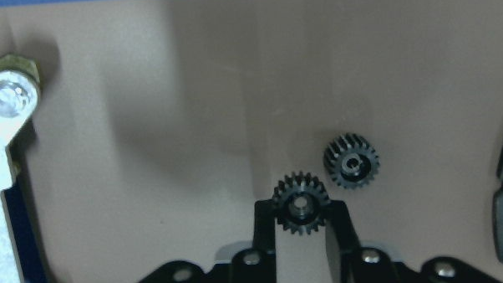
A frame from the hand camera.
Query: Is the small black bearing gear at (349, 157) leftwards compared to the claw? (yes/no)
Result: no
